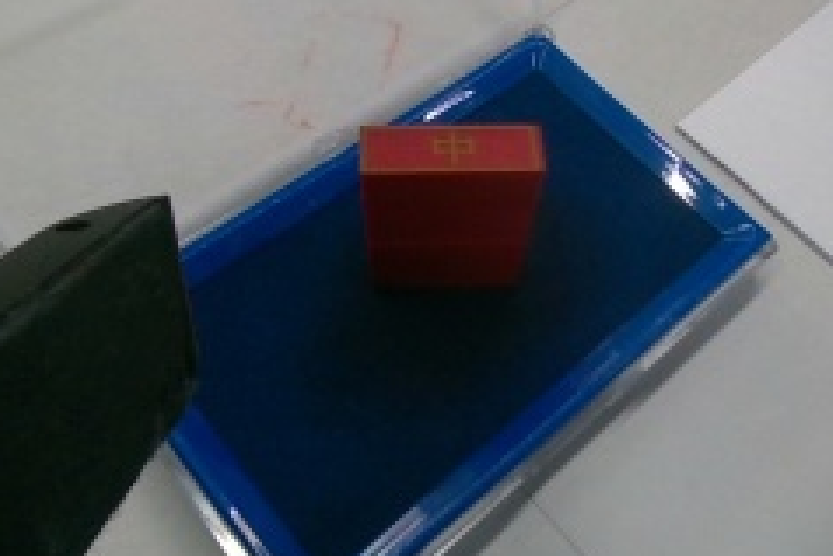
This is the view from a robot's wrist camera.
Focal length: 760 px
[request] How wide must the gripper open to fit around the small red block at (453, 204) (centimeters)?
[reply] about 3.3 cm
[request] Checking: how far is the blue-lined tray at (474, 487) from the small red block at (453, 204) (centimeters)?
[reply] about 5.5 cm
